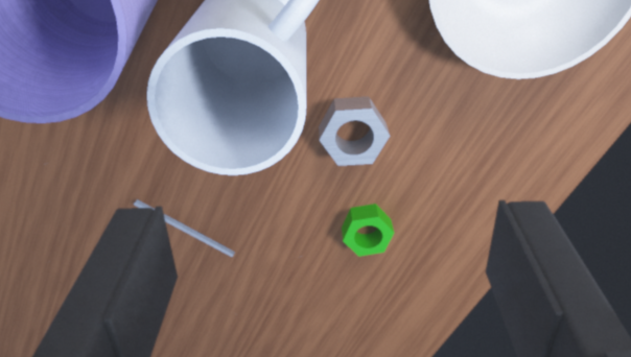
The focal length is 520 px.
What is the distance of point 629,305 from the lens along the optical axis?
1.966ft

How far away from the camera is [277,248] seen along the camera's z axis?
0.40m

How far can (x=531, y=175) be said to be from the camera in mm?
366

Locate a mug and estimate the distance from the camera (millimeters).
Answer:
(237,80), 322 millimeters

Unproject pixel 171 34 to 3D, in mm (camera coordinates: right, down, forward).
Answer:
(-86, -86, 312)

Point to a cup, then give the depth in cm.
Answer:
(23, 7), 26.2 cm

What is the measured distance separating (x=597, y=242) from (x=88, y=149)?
62.3 centimetres

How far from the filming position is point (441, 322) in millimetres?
438

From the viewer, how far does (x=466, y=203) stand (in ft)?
1.24

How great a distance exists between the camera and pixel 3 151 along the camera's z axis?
13.79 inches

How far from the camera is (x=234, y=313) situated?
429 millimetres

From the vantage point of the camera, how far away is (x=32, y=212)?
0.38 m

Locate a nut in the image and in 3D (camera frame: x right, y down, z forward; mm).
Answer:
[357, 147], at (28, -20, 340)

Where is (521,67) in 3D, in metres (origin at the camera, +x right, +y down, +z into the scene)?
(0.119, -0.064, 0.297)

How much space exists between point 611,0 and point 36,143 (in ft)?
1.19
